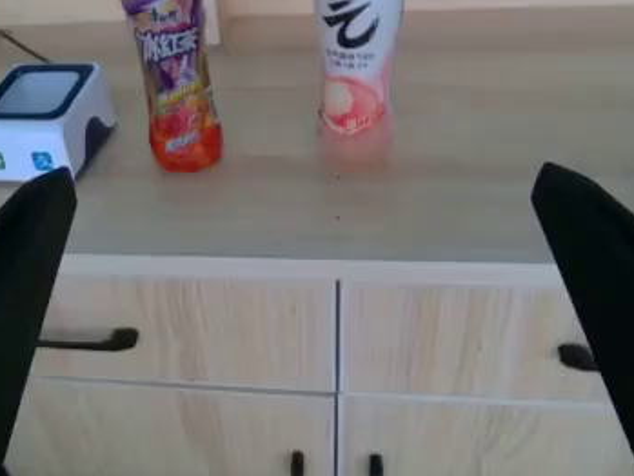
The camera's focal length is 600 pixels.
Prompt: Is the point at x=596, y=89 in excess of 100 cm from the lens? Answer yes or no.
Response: no

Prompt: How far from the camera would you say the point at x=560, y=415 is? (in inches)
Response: 21.1

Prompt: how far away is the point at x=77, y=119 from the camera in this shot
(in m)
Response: 0.496

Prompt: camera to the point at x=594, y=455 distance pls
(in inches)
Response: 22.9

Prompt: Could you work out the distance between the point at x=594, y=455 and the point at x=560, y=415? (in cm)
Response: 8.4

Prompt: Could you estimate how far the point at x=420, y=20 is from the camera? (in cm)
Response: 73.0

